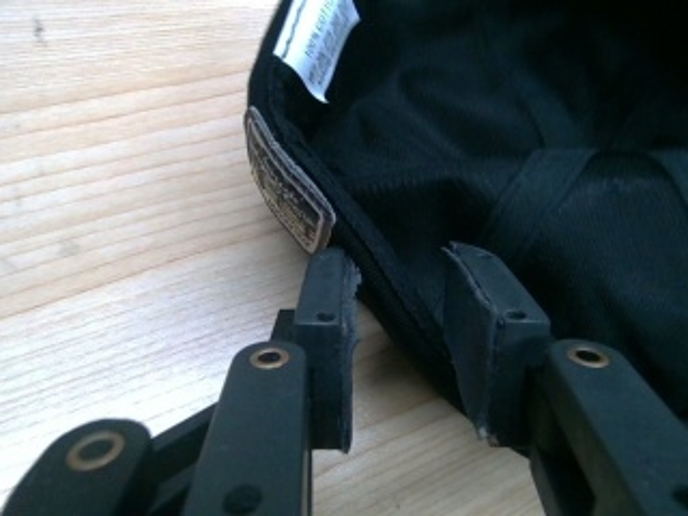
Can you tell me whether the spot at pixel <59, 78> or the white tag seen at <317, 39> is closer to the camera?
white tag seen at <317, 39>

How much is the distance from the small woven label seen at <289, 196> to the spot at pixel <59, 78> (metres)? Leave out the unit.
0.126

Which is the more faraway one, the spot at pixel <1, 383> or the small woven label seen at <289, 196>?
spot at pixel <1, 383>

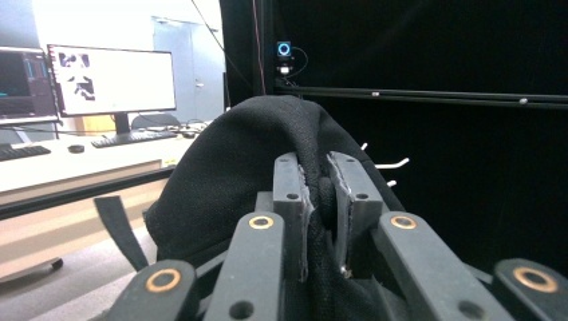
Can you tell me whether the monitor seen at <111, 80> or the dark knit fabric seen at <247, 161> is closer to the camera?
dark knit fabric

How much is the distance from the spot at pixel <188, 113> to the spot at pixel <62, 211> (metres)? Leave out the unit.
3.578

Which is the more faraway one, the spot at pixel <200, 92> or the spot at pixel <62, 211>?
spot at pixel <200, 92>

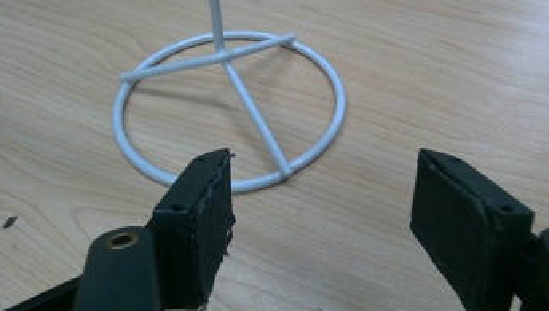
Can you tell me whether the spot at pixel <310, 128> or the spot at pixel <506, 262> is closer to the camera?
spot at pixel <506, 262>

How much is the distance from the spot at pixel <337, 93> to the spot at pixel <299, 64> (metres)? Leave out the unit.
0.040

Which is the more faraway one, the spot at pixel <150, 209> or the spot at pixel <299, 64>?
spot at pixel <299, 64>

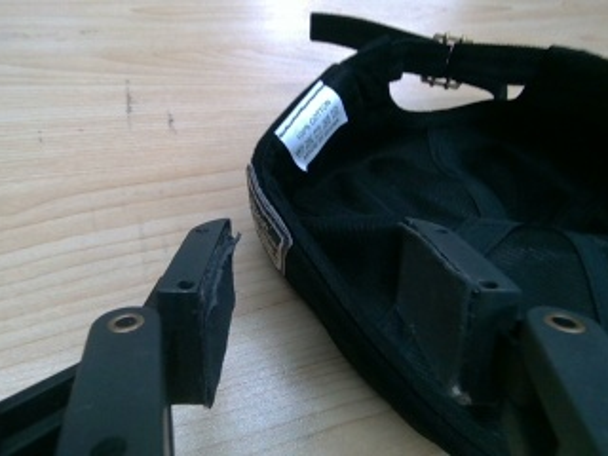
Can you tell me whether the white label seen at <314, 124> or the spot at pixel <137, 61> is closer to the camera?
white label seen at <314, 124>

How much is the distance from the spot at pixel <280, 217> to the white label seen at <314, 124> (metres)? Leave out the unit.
0.047

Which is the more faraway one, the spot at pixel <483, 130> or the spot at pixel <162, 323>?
spot at pixel <483, 130>

